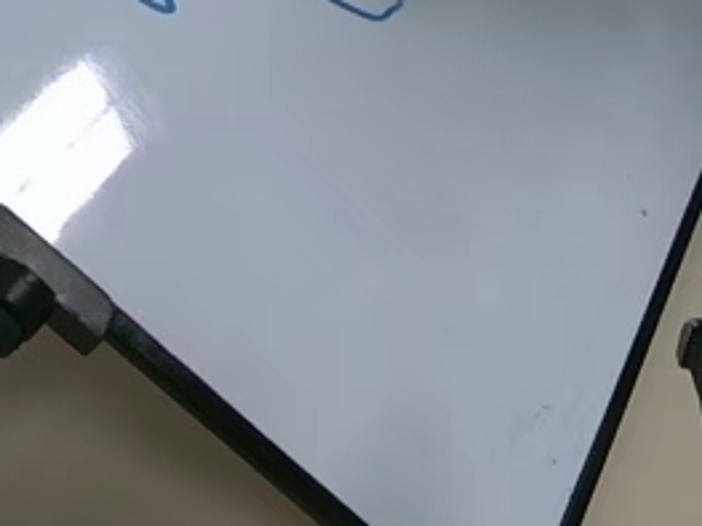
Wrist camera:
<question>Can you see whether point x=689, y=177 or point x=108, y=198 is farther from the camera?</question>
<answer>point x=689, y=177</answer>
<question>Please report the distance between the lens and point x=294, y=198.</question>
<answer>around 22.6 cm</answer>
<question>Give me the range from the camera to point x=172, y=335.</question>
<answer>around 19.6 cm</answer>
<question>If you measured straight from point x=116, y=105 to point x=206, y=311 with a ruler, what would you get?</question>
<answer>around 4.6 cm</answer>
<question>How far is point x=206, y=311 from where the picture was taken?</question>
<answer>around 20.2 cm</answer>
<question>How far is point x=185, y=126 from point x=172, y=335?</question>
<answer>around 4.6 cm</answer>
